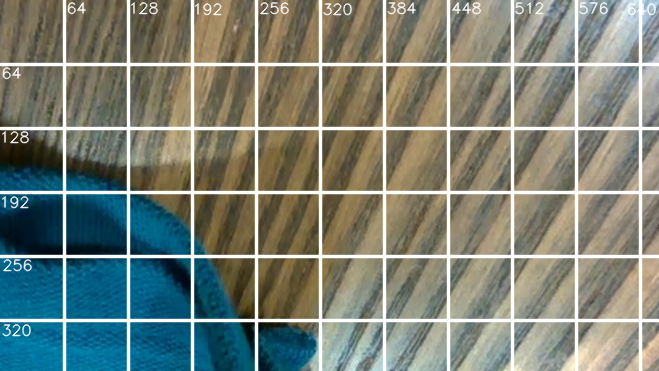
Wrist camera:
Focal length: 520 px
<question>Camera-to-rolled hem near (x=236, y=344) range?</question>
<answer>approx. 0.076 meters</answer>
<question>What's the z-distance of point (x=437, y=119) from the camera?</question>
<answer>approx. 0.077 meters</answer>
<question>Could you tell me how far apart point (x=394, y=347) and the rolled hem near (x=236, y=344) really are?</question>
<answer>approx. 0.030 meters</answer>
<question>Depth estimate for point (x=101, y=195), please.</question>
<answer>approx. 0.078 meters</answer>
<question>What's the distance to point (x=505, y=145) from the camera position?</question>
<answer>approx. 0.079 meters</answer>
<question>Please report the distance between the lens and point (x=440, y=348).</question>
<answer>approx. 0.091 meters</answer>
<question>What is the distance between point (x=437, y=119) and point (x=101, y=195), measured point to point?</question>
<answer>approx. 0.052 meters</answer>
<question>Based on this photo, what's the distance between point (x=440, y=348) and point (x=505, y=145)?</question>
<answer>approx. 0.037 meters</answer>
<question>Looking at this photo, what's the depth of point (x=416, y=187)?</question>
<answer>approx. 0.081 meters</answer>
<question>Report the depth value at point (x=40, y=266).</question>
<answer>approx. 0.081 meters</answer>
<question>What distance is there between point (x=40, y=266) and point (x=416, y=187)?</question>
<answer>approx. 0.062 meters</answer>
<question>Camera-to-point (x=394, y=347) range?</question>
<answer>approx. 0.091 meters</answer>
